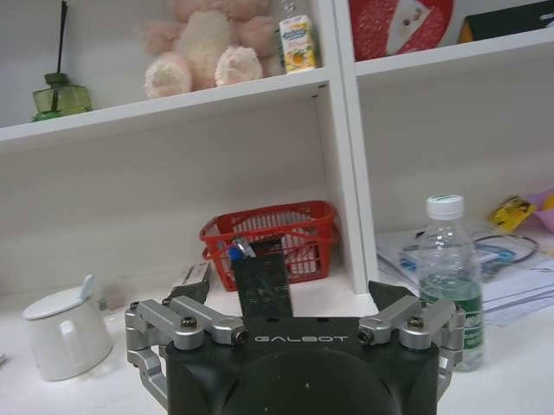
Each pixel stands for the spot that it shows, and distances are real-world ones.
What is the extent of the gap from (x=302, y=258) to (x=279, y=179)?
197 mm

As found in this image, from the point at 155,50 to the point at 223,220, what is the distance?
1.101 ft

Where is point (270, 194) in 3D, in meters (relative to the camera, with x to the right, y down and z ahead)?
(-0.009, -0.032, 0.710)

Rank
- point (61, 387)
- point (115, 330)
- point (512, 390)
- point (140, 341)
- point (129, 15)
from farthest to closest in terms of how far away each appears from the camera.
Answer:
point (129, 15), point (115, 330), point (61, 387), point (512, 390), point (140, 341)

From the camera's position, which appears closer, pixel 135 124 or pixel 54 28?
pixel 135 124

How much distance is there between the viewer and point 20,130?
474mm

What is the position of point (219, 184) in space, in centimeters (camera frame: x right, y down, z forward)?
(-11.5, -5.4, 70.8)

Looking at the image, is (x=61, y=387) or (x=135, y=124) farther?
(x=135, y=124)

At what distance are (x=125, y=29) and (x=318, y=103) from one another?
0.398 metres

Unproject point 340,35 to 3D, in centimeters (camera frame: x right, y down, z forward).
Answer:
(8.5, -22.6, 43.5)

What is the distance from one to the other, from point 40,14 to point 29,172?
1.029ft

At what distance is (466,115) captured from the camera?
2.186 ft

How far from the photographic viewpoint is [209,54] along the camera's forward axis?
1.752ft

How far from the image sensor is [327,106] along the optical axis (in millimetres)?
498

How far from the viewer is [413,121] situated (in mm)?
671

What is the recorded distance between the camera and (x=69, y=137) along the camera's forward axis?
23.13 inches

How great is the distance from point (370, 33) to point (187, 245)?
54.3cm

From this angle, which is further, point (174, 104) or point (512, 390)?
point (174, 104)

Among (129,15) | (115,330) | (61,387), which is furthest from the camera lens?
(129,15)

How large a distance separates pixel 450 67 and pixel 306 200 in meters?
0.344

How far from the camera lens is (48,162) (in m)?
0.710

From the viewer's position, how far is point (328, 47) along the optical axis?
1.439ft

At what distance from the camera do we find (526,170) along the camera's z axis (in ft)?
2.256
